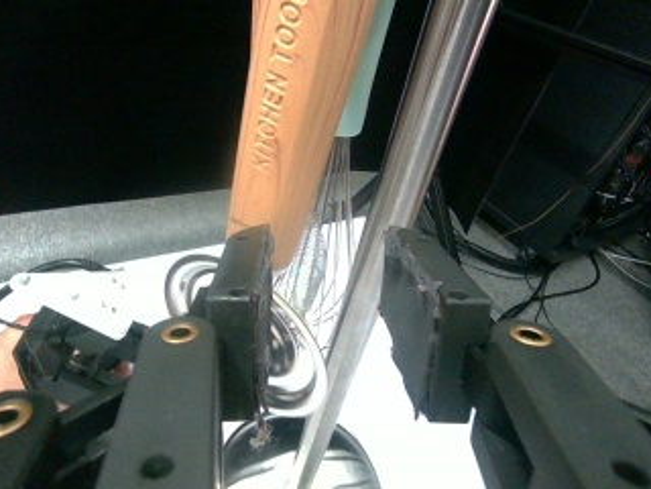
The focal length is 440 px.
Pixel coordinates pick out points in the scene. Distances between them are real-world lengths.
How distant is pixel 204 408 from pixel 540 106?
1.596 metres

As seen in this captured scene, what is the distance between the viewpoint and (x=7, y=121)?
1083 mm

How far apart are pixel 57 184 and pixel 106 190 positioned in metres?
0.144

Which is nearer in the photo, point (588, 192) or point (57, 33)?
point (57, 33)

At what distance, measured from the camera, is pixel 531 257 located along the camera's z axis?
1.670 m

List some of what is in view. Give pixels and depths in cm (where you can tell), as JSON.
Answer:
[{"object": "polished steel ladle bowl", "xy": [296, 357]}, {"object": "white desk", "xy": [424, 449], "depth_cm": 38.6}, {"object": "utensil stand", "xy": [407, 174], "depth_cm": 14.8}]

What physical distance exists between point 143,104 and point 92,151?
21.0 cm

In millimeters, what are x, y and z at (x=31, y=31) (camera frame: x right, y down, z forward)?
(-698, -506, 982)

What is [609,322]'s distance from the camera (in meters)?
1.533

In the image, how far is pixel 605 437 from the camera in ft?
0.176

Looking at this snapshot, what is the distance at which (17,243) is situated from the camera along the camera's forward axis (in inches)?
50.91

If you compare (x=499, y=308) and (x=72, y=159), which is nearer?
(x=72, y=159)

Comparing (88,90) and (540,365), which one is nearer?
(540,365)

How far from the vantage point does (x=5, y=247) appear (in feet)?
4.172

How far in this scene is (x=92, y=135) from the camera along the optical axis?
1228 millimetres

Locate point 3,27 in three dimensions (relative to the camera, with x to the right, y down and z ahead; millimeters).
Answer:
(-743, -501, 947)

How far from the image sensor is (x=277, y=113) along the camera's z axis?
0.094m

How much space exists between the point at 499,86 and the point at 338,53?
1.375 m
